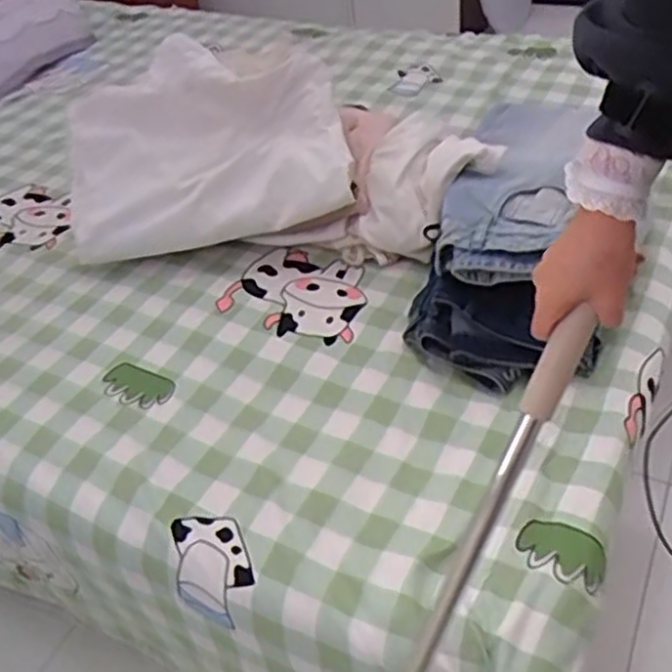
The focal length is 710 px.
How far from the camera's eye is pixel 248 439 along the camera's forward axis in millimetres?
919

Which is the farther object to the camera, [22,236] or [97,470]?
[22,236]

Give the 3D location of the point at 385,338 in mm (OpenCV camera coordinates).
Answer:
(70, 3, 1016)

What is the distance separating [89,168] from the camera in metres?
1.154

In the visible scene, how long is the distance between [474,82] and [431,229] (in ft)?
2.563

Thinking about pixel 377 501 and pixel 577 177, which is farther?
pixel 377 501

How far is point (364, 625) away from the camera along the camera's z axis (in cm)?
71.6

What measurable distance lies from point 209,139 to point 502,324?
561 mm

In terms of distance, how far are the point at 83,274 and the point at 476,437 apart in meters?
0.733

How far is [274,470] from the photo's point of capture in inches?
34.36

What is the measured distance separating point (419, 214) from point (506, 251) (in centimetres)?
27.9

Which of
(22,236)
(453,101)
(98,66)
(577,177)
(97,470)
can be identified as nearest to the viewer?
(577,177)

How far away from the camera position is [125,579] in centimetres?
86.6

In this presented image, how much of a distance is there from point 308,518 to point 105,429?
1.056 feet

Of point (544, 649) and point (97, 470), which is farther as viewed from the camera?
point (97, 470)

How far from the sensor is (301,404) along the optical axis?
0.950 metres

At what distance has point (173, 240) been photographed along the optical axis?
117.0cm

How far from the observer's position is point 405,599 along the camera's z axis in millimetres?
707

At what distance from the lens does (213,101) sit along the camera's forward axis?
3.701 ft

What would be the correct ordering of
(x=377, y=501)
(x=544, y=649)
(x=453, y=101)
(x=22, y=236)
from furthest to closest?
(x=453, y=101) → (x=22, y=236) → (x=377, y=501) → (x=544, y=649)

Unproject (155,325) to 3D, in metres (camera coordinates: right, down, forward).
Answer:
(-0.277, -0.016, 1.095)

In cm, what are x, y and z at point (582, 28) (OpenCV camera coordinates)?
(16.3, -20.3, 47.0)

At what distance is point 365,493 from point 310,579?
12.1cm
